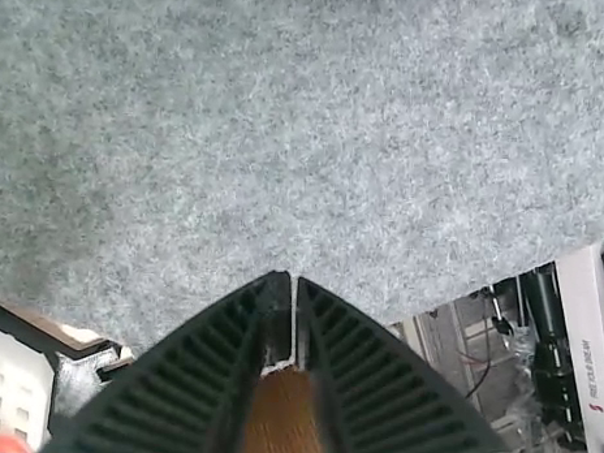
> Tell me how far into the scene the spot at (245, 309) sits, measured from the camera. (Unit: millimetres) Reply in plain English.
It's about 118 millimetres away.
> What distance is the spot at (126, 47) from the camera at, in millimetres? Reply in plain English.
199 millimetres from the camera.
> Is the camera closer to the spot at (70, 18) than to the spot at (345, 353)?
No
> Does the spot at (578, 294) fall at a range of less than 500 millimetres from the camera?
No
